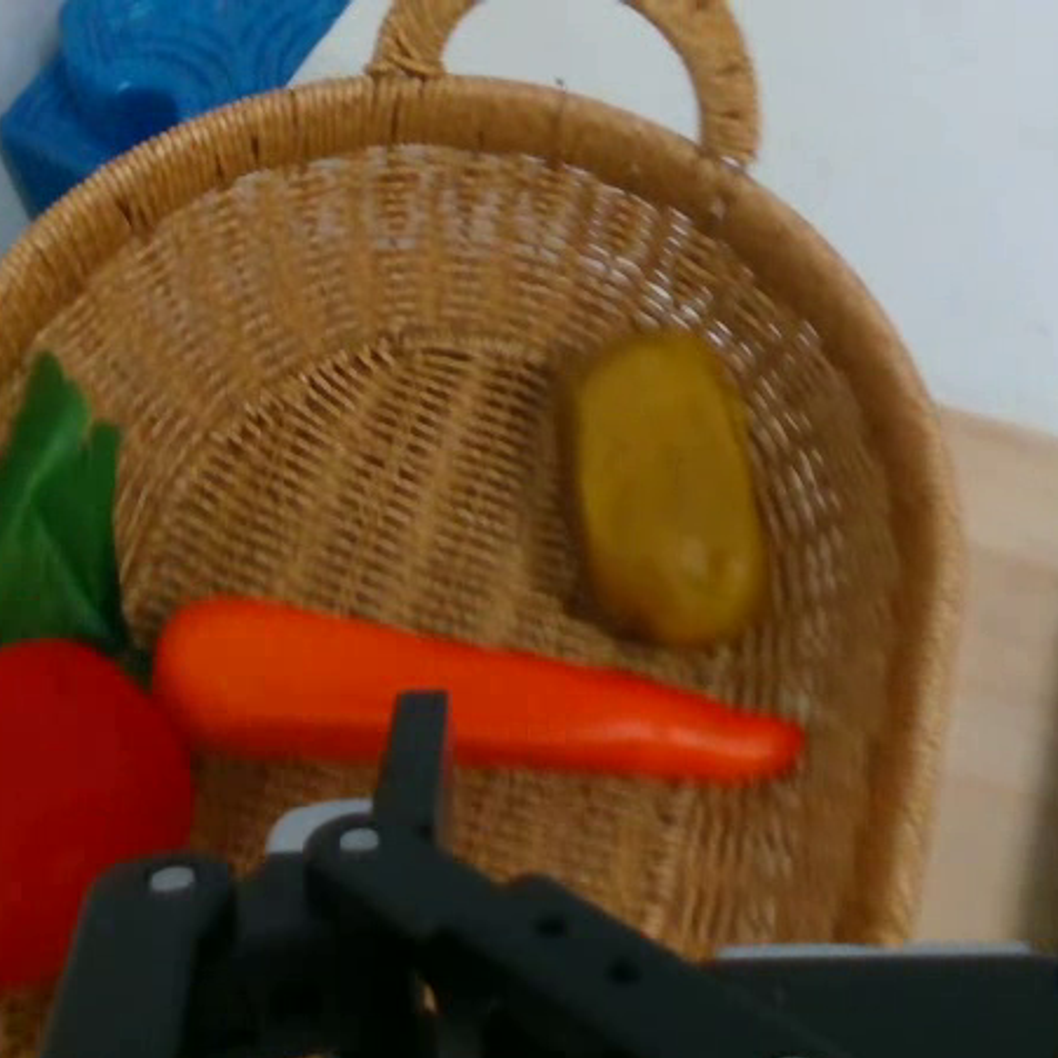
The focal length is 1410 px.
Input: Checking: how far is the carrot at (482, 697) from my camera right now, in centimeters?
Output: 38.1 centimeters
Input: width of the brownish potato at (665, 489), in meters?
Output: 0.049 meters
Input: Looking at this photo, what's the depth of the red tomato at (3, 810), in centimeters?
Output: 32.8 centimeters
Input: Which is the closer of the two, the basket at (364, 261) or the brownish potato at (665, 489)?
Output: the brownish potato
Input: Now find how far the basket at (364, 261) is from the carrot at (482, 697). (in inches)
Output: 5.9 inches
